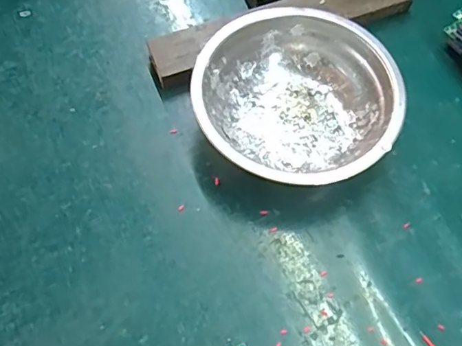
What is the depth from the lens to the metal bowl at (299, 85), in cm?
33.6
